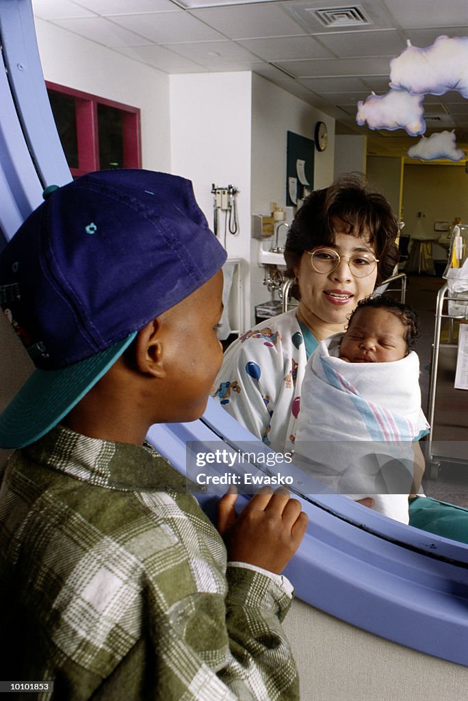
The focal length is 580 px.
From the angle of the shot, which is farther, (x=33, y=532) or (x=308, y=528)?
(x=308, y=528)

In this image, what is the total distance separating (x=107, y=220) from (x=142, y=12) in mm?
2979

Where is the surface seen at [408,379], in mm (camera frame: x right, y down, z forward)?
(238, 40, 792)

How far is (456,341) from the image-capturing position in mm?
1043

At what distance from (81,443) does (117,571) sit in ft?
0.29

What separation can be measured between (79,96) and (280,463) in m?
3.37

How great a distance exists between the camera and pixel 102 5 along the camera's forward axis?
2750 millimetres

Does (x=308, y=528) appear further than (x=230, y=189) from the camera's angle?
No

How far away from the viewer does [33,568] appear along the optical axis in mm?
340

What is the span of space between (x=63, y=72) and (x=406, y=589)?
3.44 metres

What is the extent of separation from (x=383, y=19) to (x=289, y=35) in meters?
0.61

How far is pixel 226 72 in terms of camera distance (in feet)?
14.0

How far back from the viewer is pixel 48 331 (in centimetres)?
36

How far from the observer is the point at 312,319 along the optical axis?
91cm

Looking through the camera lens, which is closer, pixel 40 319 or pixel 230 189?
pixel 40 319

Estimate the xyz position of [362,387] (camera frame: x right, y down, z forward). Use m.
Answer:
(0.17, 0.05, 0.76)

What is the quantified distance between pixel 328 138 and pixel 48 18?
2.95 m

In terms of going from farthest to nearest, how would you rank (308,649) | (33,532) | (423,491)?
1. (423,491)
2. (308,649)
3. (33,532)

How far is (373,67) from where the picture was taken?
12.2ft

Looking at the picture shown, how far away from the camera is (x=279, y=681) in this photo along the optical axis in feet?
1.32

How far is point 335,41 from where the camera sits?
3.18 metres

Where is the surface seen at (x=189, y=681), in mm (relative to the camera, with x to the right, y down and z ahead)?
(-25, 187, 327)

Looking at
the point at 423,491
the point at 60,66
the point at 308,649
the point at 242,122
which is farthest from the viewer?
the point at 242,122
